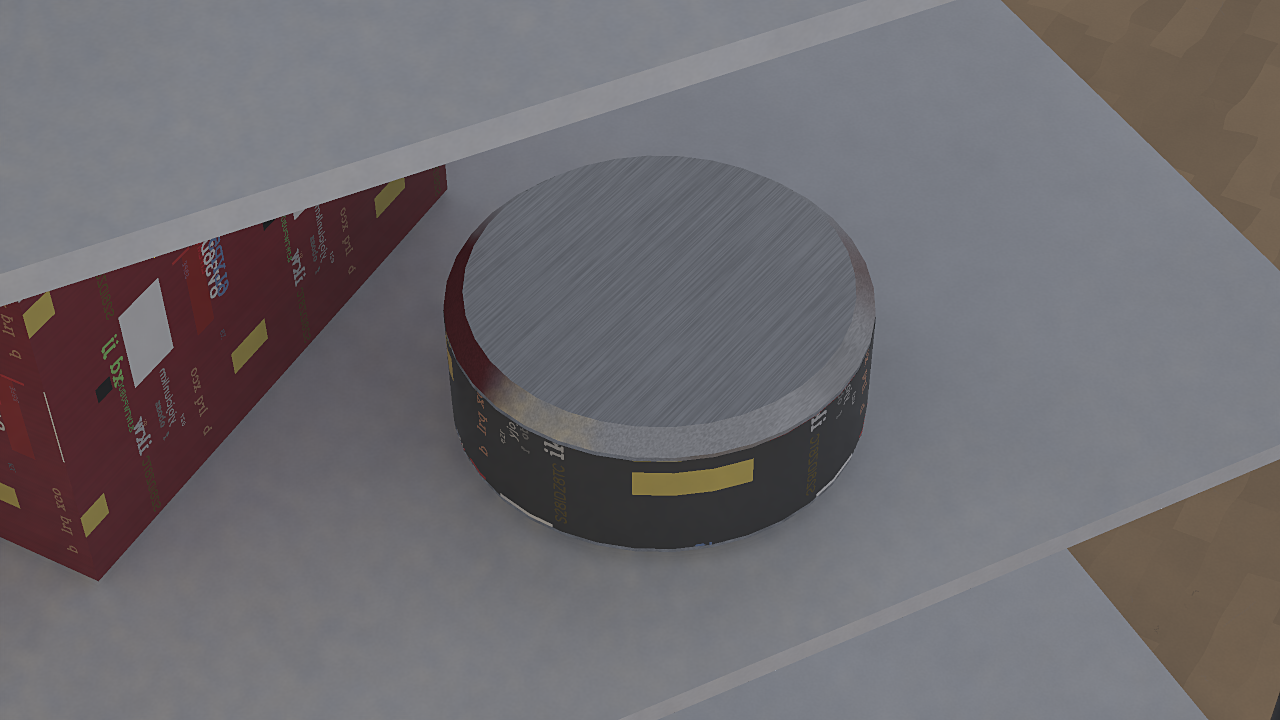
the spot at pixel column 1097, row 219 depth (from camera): 49.8 cm.
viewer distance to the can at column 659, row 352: 42.0 cm.
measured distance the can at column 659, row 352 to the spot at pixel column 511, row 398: 3.0 cm.
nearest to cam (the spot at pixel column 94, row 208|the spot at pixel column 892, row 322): The spot at pixel column 94, row 208.
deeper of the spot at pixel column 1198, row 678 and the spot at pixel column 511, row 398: The spot at pixel column 1198, row 678.
